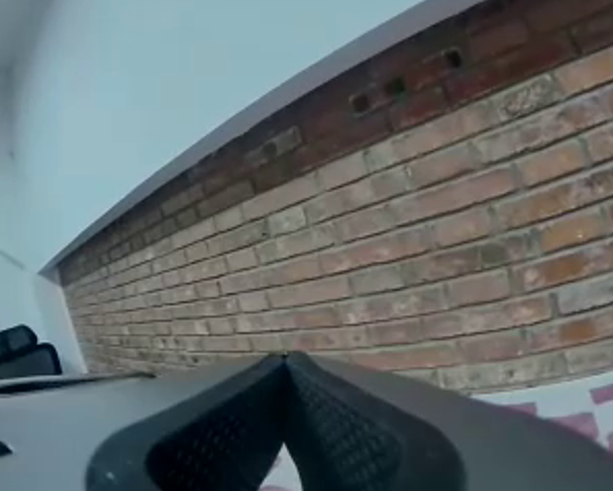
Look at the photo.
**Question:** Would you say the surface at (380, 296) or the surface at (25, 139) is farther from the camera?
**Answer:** The surface at (25, 139)

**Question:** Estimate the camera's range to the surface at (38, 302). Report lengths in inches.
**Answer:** 70.9 inches

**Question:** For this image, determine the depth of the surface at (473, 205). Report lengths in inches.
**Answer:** 20.0 inches

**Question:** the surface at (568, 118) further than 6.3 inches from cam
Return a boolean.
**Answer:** True

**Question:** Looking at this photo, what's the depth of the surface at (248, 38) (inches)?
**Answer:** 20.5 inches

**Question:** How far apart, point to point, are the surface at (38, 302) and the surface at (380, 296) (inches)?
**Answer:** 93.5 inches

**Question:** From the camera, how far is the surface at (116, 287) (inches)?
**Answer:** 51.8 inches

